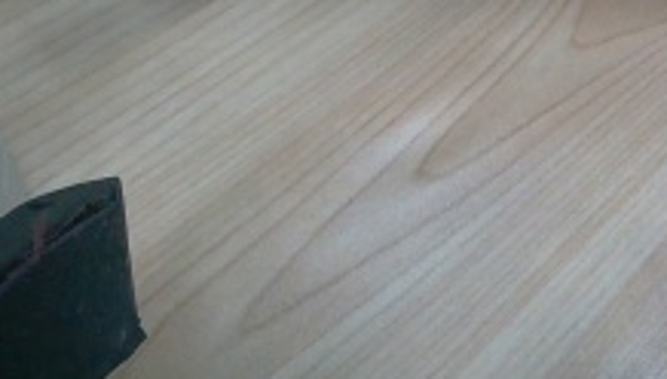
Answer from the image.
Question: Estimate, in the real 3D scene, the distance from the spot at 96,288 to the spot at 530,29. Round it.
Answer: about 13 cm

Question: What's the distance to the spot at 601,44 from the camera position? Round it.
Answer: about 17 cm

Question: Give me the range from the camera to the spot at 530,29. Round it.
Answer: about 17 cm

Question: how far is it the spot at 292,154 to the spot at 29,252
Round it.
Answer: about 9 cm

Question: I'm trying to tell which is farther from the camera, the spot at 96,288 or the spot at 292,154.
Answer: the spot at 292,154

Question: What's the z-distance of the spot at 172,239 from the camera? Round it.
Answer: about 14 cm

Question: Need depth of the spot at 656,87 from the camera. Round it.
Answer: about 16 cm

Question: how far away is the spot at 601,44 from the spot at 172,239
Round it.
Answer: about 12 cm

